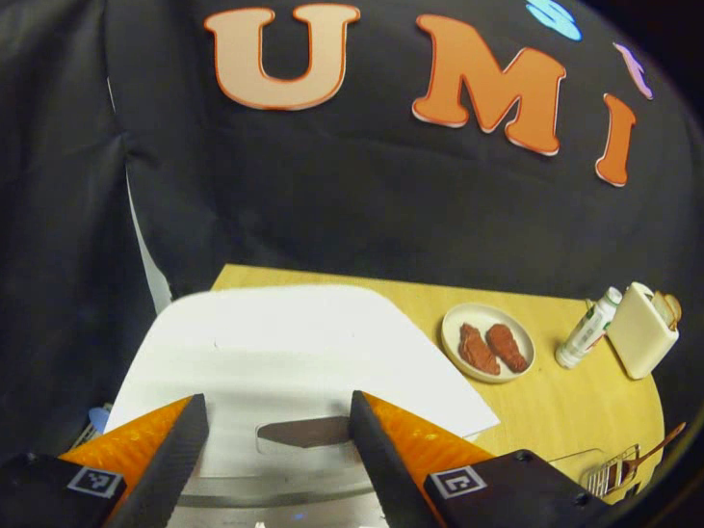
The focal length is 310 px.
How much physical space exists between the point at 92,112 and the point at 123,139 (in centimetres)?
13.2

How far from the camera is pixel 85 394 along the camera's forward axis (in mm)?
551

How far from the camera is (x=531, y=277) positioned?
2.559 feet

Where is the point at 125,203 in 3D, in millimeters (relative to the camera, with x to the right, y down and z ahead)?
(-596, -199, 652)

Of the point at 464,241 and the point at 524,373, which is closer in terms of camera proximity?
the point at 524,373

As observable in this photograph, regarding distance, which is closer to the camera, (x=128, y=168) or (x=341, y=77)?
(x=341, y=77)

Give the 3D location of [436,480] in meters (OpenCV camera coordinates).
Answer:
(0.032, 0.072, 0.069)

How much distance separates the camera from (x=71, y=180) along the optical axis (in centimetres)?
44.7

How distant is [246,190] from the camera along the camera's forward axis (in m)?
0.688

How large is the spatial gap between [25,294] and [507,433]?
3.077 ft

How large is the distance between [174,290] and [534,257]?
3.646ft

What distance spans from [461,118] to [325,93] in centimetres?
28.8

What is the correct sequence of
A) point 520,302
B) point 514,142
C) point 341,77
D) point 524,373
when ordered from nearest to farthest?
1. point 524,373
2. point 341,77
3. point 514,142
4. point 520,302

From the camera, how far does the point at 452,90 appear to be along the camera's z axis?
52.4cm

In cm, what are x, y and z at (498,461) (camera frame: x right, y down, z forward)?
(5.5, 7.1, 7.4)

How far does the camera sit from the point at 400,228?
28.56 inches

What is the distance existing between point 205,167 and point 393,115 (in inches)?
18.60

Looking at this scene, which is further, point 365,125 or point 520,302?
point 520,302

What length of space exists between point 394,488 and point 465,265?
29.68 inches

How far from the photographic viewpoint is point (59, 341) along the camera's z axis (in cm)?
46.0

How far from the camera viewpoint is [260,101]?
55.8cm

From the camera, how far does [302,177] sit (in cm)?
66.2

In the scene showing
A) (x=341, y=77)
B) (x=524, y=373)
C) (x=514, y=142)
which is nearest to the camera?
(x=524, y=373)
